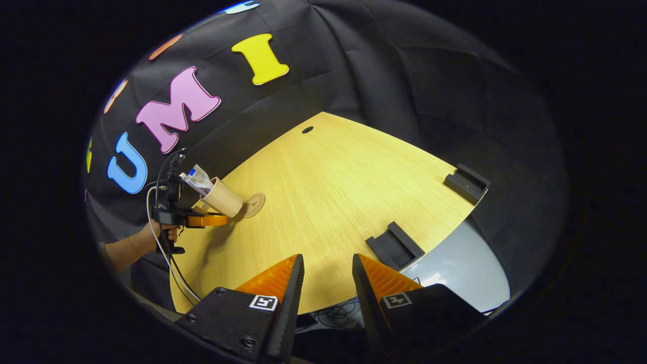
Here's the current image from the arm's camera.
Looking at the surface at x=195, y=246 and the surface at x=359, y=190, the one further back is the surface at x=195, y=246.
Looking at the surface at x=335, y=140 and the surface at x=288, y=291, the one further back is the surface at x=335, y=140.
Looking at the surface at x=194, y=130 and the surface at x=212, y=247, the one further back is the surface at x=194, y=130.
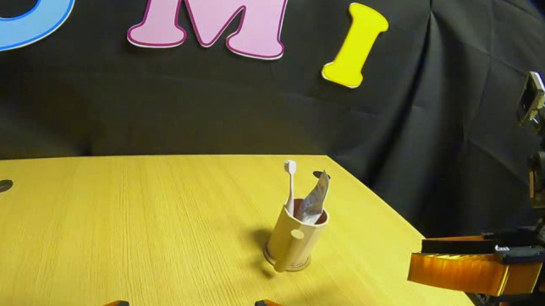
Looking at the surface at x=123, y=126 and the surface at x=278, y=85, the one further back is the surface at x=278, y=85.
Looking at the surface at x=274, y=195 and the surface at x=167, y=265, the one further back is the surface at x=274, y=195.
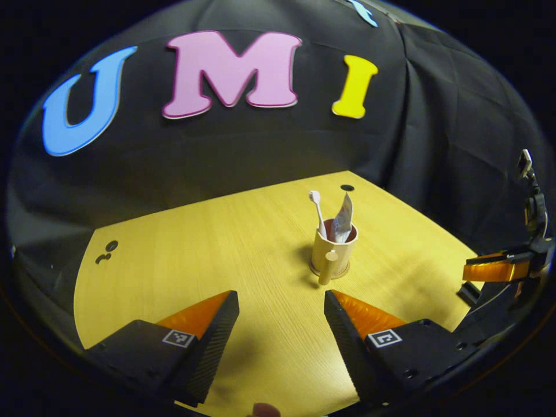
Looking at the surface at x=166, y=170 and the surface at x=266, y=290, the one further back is the surface at x=166, y=170.
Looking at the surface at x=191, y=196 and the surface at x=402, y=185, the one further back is the surface at x=402, y=185.
